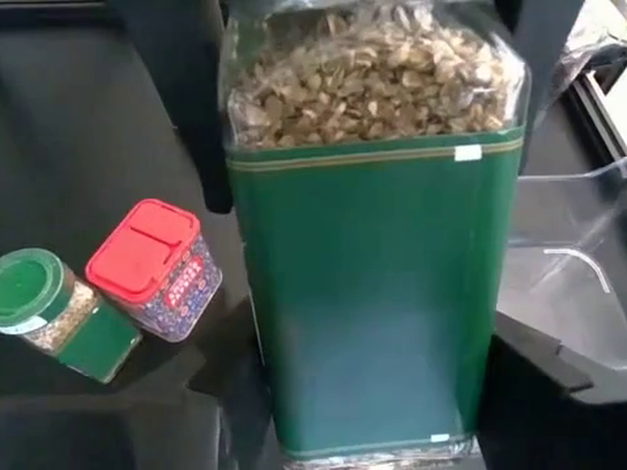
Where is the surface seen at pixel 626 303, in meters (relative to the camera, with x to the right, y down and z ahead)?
(0.261, 0.057, 0.340)

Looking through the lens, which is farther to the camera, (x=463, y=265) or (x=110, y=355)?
(x=110, y=355)

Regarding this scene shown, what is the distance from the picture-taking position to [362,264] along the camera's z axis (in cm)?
7.2

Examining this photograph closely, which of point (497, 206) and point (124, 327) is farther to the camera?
point (124, 327)

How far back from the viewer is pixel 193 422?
56 millimetres

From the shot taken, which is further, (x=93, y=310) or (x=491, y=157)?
(x=93, y=310)

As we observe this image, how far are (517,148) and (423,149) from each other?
16 millimetres

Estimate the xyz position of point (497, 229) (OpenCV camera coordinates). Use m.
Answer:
(0.031, -0.001, 0.070)

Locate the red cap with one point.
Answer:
(143, 251)

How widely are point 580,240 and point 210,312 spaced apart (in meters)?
0.334

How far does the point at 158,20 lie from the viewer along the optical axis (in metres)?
0.066

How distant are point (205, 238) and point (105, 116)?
8.42 inches

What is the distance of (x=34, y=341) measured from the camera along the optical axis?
0.752ft

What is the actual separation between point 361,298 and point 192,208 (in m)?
0.349

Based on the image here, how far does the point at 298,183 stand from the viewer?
6.6 centimetres

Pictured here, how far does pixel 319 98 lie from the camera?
0.062m

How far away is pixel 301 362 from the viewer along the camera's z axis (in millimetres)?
80

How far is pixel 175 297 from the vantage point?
282mm
